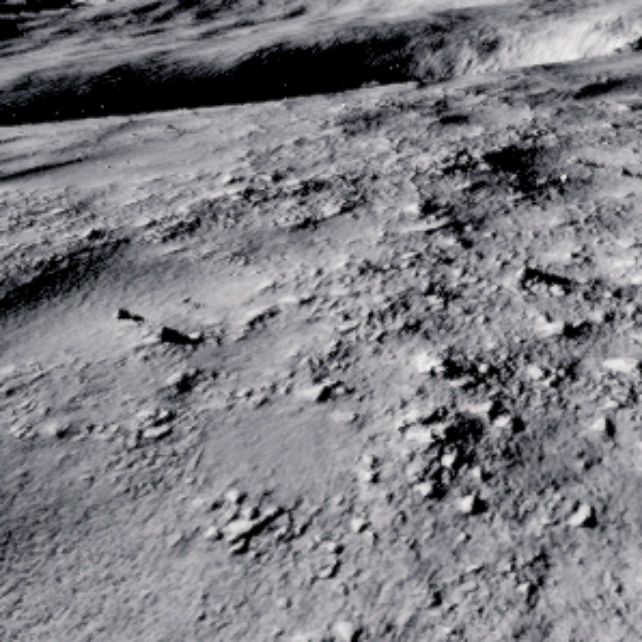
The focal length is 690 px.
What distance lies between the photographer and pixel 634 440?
4.17 ft

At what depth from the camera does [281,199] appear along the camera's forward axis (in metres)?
3.19

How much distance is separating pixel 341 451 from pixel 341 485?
0.11 m

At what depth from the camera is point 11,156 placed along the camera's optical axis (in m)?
5.36

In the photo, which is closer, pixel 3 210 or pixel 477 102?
pixel 3 210

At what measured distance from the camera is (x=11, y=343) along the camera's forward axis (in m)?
2.01

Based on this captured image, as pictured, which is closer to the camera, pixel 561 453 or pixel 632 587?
pixel 632 587

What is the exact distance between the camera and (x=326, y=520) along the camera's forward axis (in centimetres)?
117

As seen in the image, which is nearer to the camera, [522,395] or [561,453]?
[561,453]

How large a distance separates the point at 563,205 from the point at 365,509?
1.83m

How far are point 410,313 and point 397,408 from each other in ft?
1.58

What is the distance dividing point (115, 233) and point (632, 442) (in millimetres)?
2322

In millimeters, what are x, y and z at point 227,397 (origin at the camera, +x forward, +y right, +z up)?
(1583, -215, -175)

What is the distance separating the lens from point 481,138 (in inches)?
155

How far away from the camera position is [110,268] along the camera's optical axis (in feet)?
8.35

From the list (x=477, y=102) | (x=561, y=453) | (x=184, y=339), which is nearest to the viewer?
(x=561, y=453)

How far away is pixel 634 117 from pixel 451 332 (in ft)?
9.74

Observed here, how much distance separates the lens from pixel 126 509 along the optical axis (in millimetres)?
1256

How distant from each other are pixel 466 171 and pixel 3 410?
237cm

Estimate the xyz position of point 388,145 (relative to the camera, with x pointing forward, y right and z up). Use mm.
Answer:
(4069, 401, 1040)

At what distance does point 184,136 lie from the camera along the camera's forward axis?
527 cm

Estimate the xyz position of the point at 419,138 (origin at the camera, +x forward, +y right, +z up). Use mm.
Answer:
(4146, 590, 1099)

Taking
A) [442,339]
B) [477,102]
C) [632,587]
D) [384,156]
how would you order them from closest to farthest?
[632,587]
[442,339]
[384,156]
[477,102]
